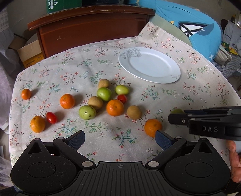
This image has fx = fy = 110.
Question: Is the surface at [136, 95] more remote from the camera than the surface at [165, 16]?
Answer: nope

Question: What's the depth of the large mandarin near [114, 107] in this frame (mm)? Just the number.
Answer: 207

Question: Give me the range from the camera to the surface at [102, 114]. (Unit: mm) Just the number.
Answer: 221

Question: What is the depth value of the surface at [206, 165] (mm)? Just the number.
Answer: 48

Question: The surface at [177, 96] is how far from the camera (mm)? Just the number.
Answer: 271

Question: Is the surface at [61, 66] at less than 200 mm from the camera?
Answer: nope

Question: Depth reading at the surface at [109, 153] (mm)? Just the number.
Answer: 176

